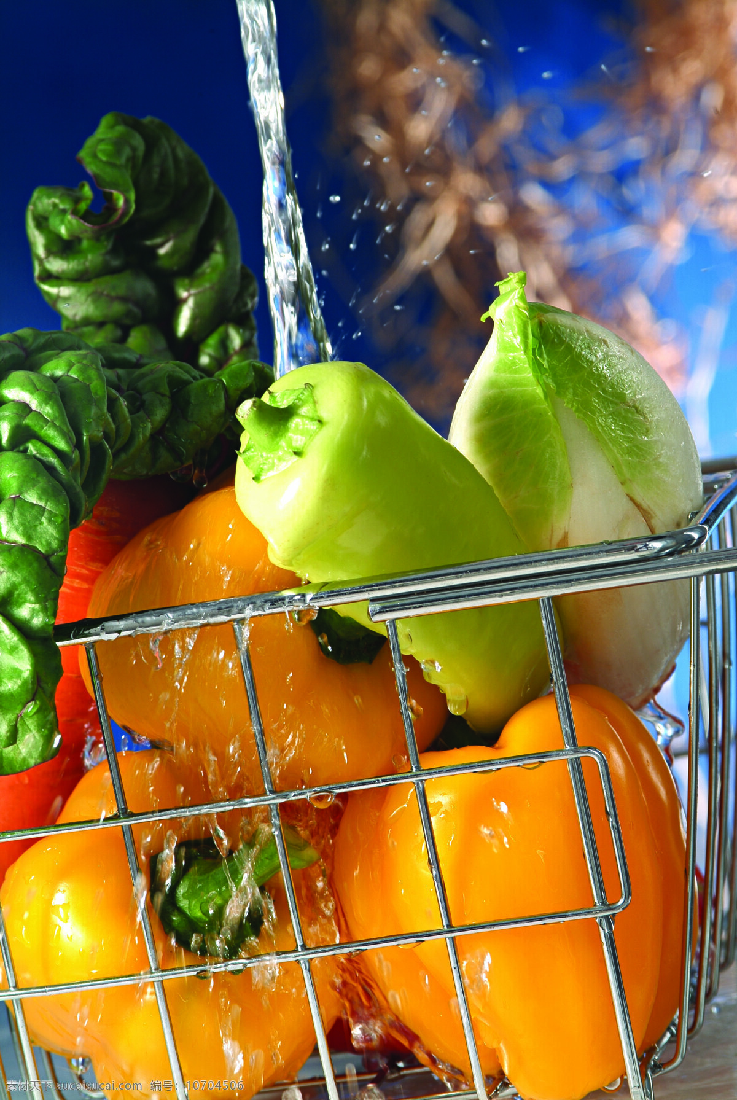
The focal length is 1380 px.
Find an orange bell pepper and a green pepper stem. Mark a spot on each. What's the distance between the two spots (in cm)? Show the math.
Orange bell pepper: at (208, 664), depth ≈ 37.9 cm
Green pepper stem: at (219, 890), depth ≈ 36.6 cm
Difference in the image plane ≈ 5.9 cm
Depth difference = 37.9 − 36.6 = 1.3 cm
Straight-line distance = √(difference in the image plane² + depth difference²) = √(5.9² + 1.3²) = 6.0 cm
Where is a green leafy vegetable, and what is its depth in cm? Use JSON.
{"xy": [584, 473], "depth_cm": 38.8}
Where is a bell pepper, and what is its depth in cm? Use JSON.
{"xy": [387, 524], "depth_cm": 35.2}
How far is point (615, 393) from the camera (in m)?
0.387
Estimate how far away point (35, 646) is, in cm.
34.9
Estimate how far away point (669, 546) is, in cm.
33.4
